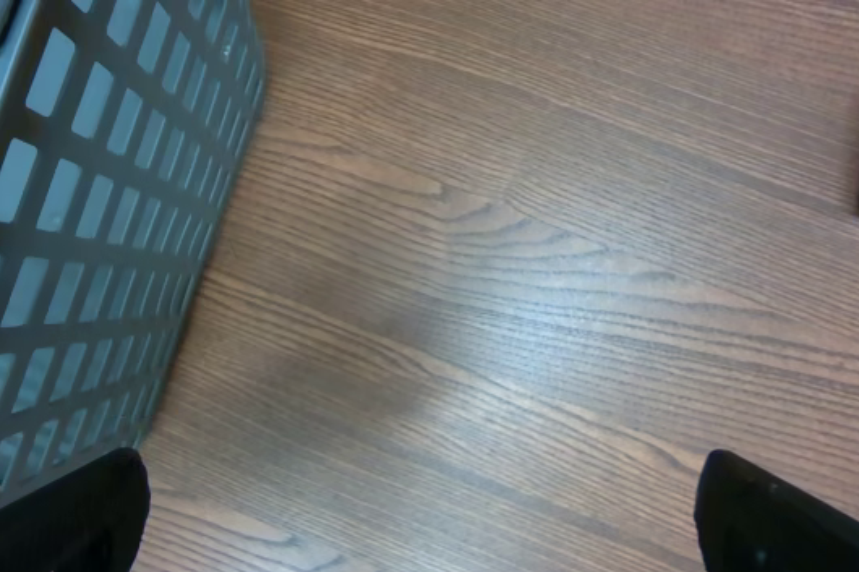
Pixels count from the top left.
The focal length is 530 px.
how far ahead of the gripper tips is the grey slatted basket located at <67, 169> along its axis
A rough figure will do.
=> 0.12 m
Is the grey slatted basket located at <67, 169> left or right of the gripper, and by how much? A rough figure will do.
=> Left by 0.12 m
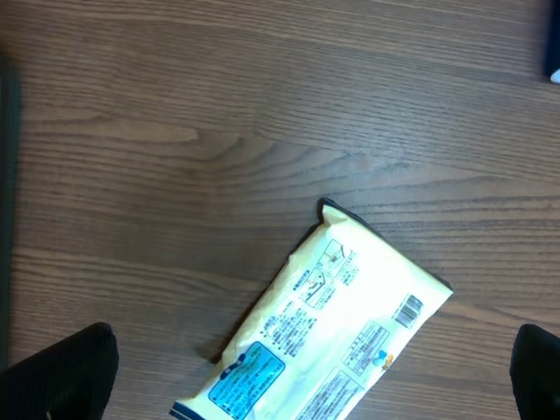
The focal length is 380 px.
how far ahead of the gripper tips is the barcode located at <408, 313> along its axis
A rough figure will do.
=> 0.17 m
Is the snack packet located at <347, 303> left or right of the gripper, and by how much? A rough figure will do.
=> Right by 0.03 m
